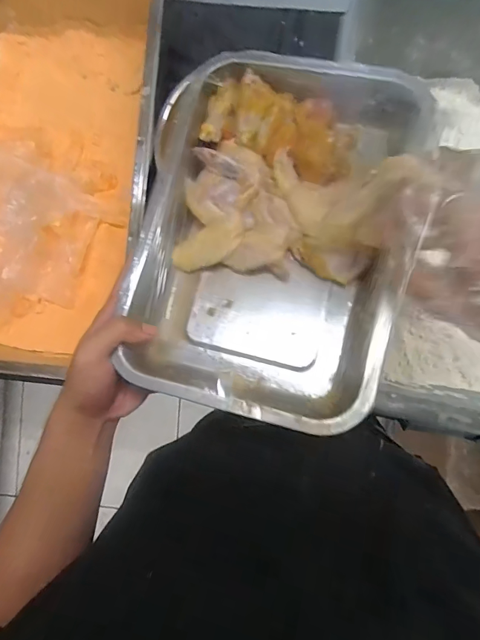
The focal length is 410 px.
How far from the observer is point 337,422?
0.961ft

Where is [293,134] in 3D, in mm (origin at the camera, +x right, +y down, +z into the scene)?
(50, -172, 379)

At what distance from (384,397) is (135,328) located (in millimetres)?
264

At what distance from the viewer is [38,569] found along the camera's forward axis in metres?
0.333

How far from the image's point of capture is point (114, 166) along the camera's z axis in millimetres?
629

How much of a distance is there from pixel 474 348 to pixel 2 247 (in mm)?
620

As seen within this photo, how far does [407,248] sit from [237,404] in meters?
0.163

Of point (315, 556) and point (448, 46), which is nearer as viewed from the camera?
point (315, 556)

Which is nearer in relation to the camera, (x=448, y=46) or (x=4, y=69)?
(x=448, y=46)

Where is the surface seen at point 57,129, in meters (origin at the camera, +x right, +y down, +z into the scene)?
(-0.277, -0.289, 0.619)

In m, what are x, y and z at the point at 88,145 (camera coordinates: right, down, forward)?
(-0.231, -0.266, 0.622)

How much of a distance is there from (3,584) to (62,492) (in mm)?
77

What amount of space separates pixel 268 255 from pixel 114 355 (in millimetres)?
154

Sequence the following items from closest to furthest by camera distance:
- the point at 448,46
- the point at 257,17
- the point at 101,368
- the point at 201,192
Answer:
the point at 101,368, the point at 201,192, the point at 448,46, the point at 257,17

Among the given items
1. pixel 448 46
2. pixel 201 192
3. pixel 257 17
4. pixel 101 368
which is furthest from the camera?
pixel 257 17

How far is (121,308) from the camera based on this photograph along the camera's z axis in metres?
0.334

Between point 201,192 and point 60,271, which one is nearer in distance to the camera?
point 201,192

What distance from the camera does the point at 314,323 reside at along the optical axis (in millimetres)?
359

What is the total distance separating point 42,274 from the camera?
1.904 feet

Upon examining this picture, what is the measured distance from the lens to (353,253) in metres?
0.340

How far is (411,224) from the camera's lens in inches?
10.14

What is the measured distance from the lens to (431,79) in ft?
1.820

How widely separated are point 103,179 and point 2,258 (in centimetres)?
19.2
